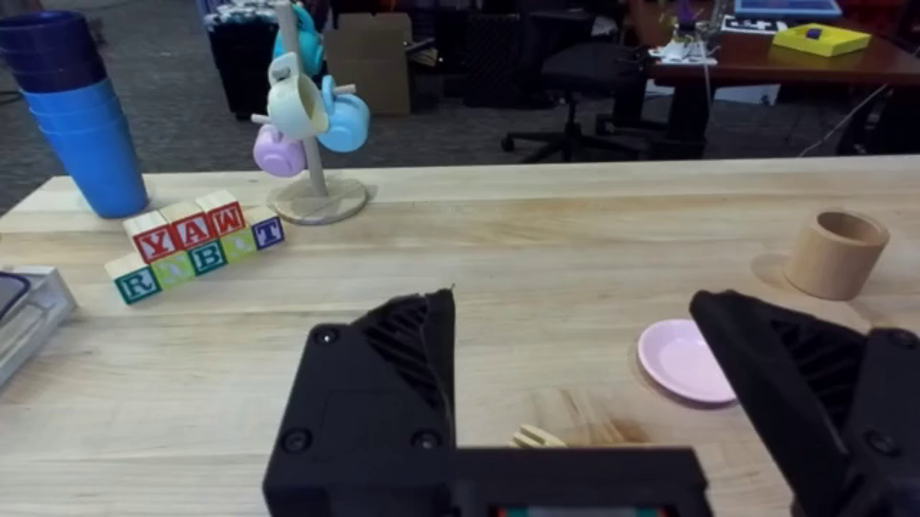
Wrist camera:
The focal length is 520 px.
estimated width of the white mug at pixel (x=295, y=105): 2 inches.
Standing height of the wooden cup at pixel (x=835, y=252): 2 inches.
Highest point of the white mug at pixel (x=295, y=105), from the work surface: 6 inches.
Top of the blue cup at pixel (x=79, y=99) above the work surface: 5 inches.
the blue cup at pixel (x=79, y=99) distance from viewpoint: 19 inches.
